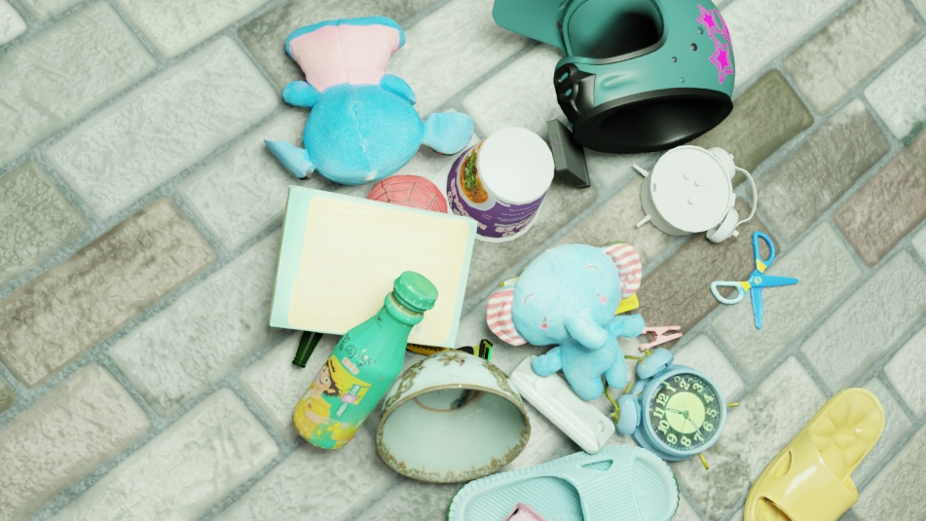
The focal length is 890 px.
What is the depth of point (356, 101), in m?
0.918
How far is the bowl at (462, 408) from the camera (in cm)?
95.4
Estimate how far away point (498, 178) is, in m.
0.929
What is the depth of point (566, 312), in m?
0.928
